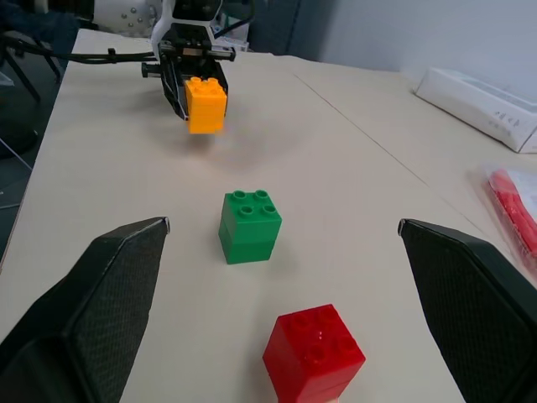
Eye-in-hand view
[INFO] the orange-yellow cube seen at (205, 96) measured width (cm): 3
